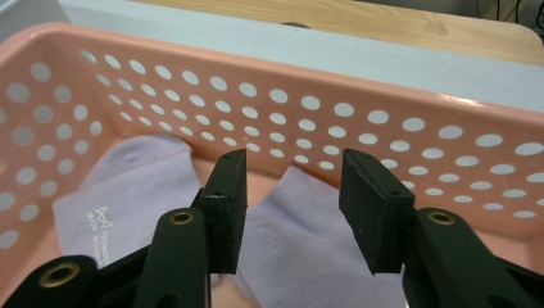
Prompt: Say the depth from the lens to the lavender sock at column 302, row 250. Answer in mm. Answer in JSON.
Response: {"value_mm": 140}

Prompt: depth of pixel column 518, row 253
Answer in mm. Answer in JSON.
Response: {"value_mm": 153}

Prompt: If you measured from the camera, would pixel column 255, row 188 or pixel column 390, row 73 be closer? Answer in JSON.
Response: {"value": "pixel column 255, row 188"}

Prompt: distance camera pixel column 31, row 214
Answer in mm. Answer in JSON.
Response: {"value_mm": 152}

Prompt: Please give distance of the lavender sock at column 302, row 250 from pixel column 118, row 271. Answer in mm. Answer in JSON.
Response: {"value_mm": 95}

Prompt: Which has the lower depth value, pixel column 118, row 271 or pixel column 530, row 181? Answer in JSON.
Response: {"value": "pixel column 118, row 271"}

